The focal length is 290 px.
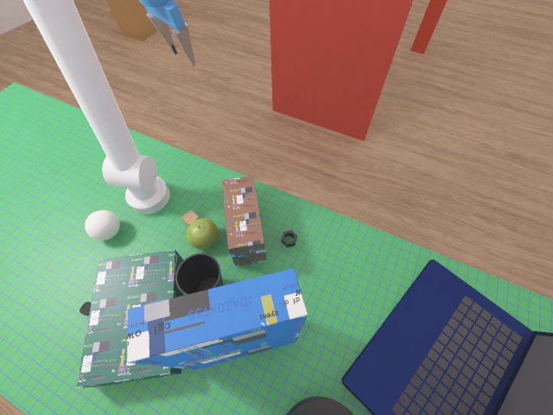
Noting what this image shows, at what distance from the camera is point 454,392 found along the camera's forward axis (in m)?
0.503

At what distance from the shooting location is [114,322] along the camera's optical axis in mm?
521

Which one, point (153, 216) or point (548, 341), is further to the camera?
point (153, 216)

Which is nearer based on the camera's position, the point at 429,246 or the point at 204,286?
the point at 204,286

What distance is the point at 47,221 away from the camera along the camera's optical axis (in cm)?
69.6

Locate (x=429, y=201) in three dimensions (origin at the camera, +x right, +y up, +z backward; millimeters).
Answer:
(943, 40, -1804)

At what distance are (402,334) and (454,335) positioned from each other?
0.315ft

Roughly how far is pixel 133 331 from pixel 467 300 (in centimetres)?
59.6

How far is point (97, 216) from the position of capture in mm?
626

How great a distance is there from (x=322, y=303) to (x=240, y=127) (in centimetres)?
176.6

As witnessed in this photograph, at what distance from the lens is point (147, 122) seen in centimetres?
217.8

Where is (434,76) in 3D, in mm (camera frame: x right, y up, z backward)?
(1289, 1070, -2398)

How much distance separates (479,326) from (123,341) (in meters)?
0.650

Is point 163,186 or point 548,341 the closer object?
point 548,341

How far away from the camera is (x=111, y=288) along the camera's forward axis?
0.552m

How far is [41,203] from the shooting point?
2.369ft

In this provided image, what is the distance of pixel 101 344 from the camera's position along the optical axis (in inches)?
19.82
